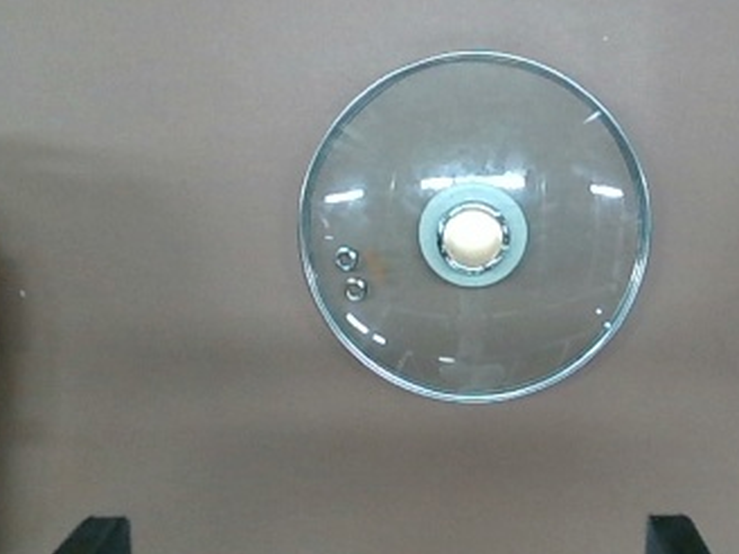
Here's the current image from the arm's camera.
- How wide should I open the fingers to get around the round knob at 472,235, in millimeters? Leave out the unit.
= 44
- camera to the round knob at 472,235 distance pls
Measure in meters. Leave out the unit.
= 0.578
